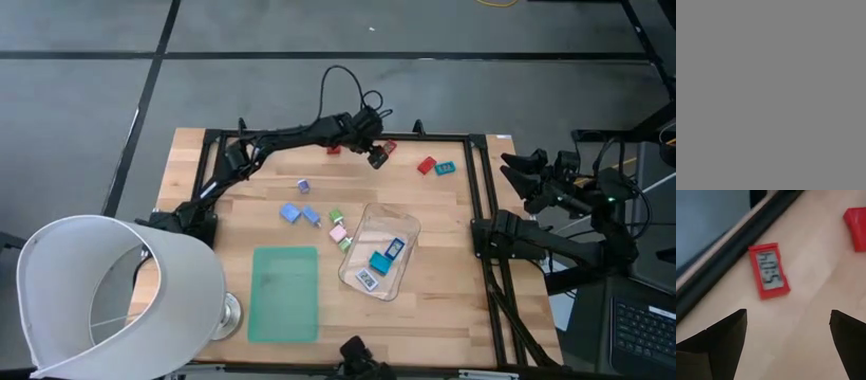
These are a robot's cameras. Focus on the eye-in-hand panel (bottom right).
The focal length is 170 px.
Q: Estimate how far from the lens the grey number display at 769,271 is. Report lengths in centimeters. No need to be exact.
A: 19 centimeters.
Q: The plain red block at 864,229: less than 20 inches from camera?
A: Yes.
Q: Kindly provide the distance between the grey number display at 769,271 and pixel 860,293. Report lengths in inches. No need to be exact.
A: 5 inches.
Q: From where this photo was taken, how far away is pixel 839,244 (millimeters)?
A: 225 millimeters.
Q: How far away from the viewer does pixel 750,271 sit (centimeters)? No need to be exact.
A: 20 centimeters.
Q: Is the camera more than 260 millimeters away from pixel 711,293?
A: No.
